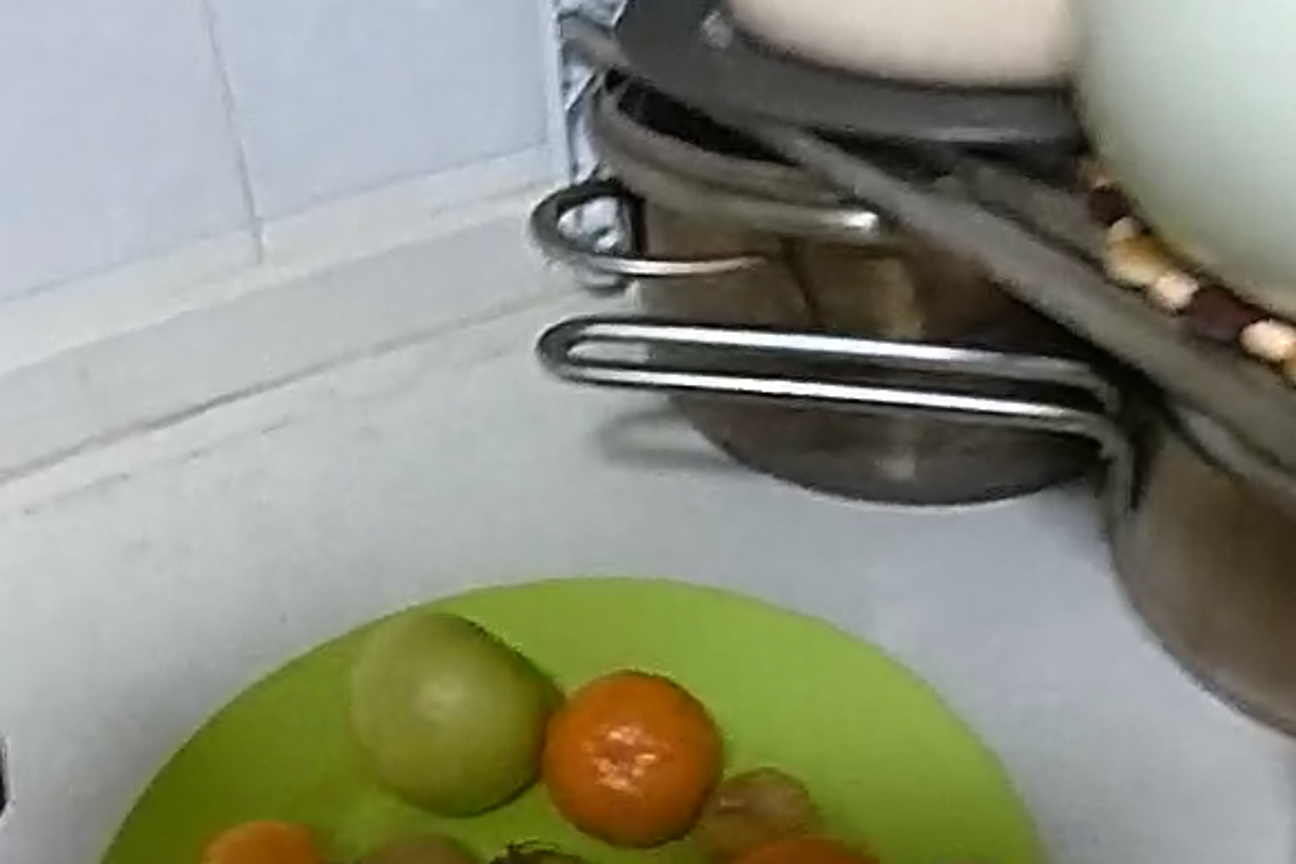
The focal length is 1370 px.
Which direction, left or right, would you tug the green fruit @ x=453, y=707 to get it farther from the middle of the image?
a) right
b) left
b)
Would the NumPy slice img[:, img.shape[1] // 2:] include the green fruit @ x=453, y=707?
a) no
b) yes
a)
